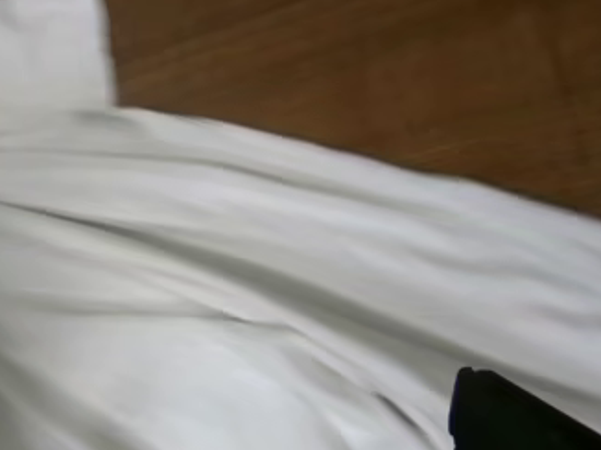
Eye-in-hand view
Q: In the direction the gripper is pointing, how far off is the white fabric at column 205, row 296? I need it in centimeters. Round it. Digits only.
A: 22
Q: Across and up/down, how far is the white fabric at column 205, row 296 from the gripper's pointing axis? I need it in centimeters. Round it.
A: left: 1, down: 14
